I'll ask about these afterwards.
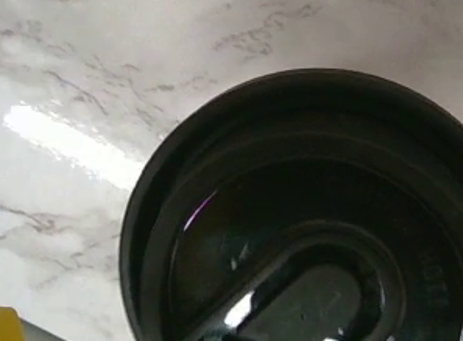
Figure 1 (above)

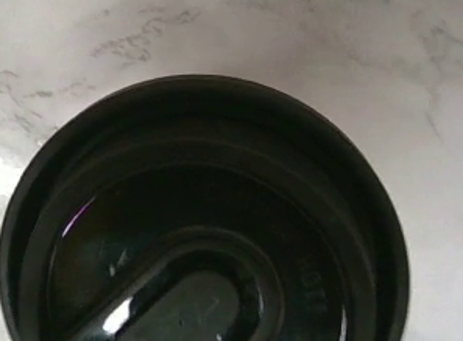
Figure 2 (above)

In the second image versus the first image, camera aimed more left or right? Right
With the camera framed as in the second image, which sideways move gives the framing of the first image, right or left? Left
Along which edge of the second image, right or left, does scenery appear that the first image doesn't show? Right
